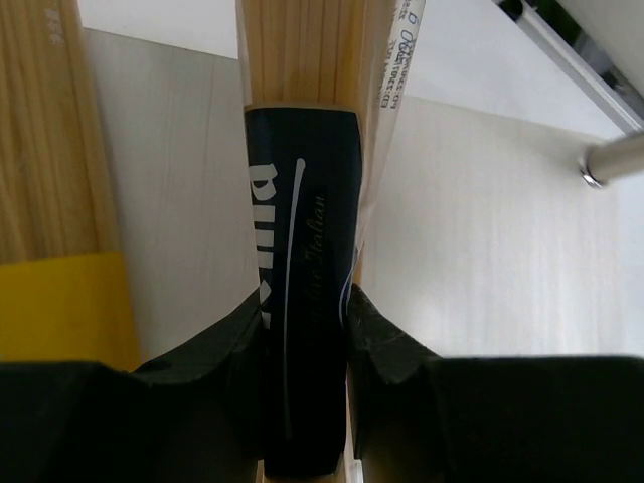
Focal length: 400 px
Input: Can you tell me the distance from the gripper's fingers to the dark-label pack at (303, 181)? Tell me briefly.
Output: The fingertips are 6.3 cm from the dark-label pack at (303, 181).
